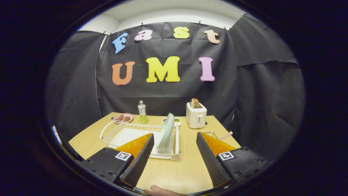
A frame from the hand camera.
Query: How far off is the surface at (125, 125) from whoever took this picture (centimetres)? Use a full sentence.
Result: The surface at (125, 125) is at a depth of 57.5 centimetres.
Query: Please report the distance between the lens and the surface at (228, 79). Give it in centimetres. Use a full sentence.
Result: The range from the camera to the surface at (228, 79) is 87.1 centimetres.
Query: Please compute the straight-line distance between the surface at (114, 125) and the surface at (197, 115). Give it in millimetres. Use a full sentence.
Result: Between the surface at (114, 125) and the surface at (197, 115), the distance is 690 millimetres.
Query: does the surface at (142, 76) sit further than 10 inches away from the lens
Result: Yes
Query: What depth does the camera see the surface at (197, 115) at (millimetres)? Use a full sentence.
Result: The estimated depth of the surface at (197, 115) from the camera is 595 millimetres.
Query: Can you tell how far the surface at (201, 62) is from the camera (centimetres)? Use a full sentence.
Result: The depth of the surface at (201, 62) is 83.5 centimetres.
